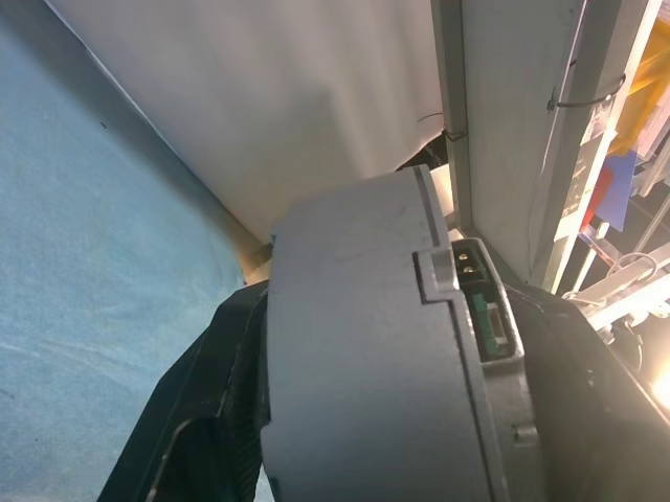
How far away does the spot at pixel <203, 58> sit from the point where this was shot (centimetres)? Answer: Approximately 54.2 cm
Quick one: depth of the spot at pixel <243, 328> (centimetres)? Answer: Approximately 7.5 cm
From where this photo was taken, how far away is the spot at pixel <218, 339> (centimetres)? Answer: Approximately 7.5 cm
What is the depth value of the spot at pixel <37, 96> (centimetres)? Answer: Approximately 31.5 cm
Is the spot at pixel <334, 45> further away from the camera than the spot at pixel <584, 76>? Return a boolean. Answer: True
